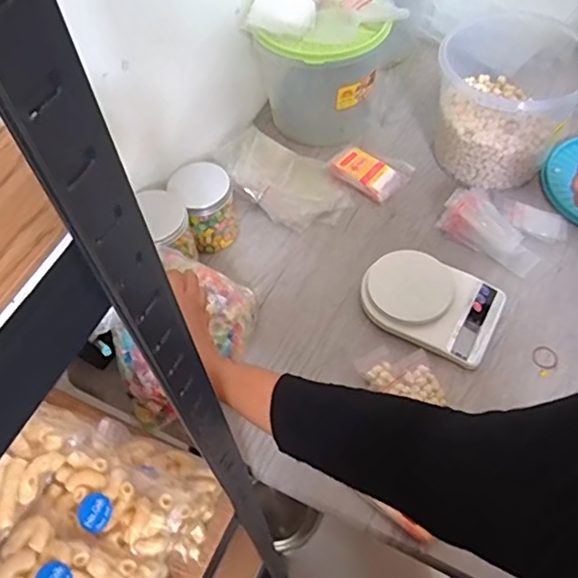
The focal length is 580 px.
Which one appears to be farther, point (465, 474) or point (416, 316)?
point (416, 316)

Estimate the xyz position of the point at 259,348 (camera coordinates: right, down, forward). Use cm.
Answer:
(-3.9, 8.0, 77.6)

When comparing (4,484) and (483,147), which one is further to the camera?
(483,147)

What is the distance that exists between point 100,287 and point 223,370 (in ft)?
1.03

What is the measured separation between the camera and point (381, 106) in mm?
1033

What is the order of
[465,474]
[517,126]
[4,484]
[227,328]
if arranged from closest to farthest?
1. [465,474]
2. [4,484]
3. [227,328]
4. [517,126]

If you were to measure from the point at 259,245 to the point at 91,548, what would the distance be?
0.52 m

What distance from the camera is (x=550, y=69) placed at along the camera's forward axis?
1.03 meters

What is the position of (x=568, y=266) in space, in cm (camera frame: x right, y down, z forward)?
(39.9, -3.3, 82.4)

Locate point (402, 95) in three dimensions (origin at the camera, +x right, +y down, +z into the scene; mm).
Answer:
(203, -345, 1026)

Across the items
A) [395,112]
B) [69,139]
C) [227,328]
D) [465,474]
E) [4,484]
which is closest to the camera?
[69,139]

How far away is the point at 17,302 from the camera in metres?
0.19

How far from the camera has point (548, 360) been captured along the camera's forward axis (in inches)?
29.64

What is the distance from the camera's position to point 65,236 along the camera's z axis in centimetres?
20.0

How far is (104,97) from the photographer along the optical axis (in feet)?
2.19

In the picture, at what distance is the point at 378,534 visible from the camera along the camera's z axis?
0.66 metres

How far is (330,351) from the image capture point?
76.6cm

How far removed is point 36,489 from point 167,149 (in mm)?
512

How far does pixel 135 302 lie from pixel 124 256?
0.03 meters

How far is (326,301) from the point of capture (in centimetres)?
81.2

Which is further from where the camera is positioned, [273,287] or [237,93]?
[237,93]

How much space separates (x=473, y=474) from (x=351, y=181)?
1.955 ft

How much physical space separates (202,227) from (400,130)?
1.357 feet
